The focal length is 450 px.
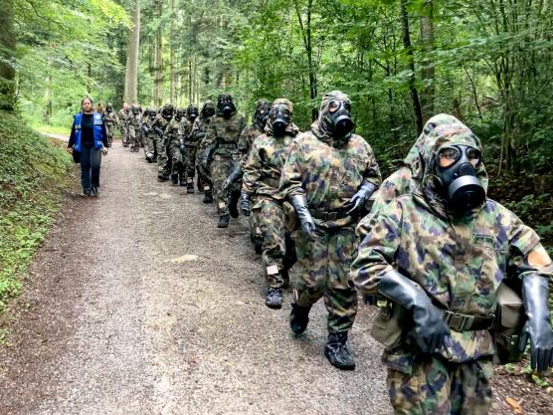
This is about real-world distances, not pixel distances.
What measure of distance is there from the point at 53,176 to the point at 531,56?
1035cm

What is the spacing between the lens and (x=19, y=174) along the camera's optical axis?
369 inches

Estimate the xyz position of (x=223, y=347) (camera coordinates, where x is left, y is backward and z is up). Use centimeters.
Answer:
(52, -443, -137)

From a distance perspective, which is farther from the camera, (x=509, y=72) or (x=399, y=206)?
(x=509, y=72)

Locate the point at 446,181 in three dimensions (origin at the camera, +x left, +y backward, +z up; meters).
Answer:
(-0.87, -2.34, 0.13)

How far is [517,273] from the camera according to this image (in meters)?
2.35

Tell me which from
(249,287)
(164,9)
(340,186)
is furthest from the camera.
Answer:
(164,9)

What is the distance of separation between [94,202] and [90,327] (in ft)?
20.1

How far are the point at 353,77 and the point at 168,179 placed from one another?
757 centimetres

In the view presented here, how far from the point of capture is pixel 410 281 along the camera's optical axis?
228 centimetres

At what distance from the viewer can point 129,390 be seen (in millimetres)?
3691

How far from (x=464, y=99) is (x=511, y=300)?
26.8 feet

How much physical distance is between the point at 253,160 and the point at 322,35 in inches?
193

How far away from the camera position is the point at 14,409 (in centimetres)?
350

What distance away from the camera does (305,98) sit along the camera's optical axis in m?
11.4

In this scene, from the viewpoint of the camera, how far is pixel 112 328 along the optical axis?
4.73 m

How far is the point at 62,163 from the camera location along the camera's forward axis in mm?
13075

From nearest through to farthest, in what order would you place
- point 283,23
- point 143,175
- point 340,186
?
point 340,186
point 283,23
point 143,175

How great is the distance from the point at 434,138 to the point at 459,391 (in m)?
1.36

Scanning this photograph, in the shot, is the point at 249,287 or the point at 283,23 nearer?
the point at 249,287

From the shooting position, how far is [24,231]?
717 cm

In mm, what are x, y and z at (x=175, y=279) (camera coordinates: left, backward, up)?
(1362, -6114, -966)

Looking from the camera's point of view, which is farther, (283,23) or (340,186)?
(283,23)
